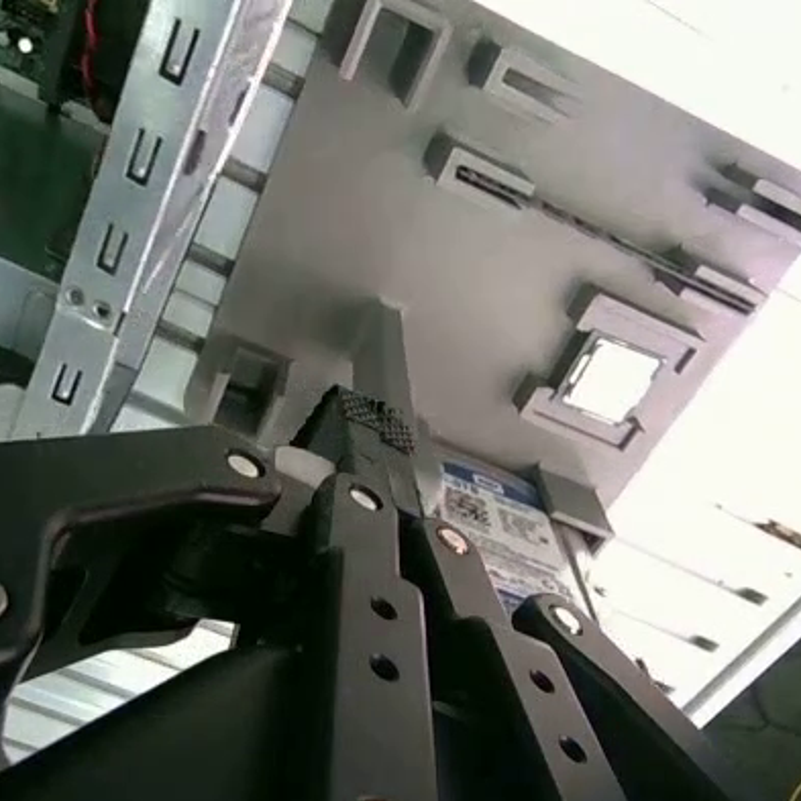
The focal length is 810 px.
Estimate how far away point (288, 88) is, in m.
0.318
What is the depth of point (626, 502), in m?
0.415
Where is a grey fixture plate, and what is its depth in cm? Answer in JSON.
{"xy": [353, 225], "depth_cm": 34.0}
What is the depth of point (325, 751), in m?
0.071
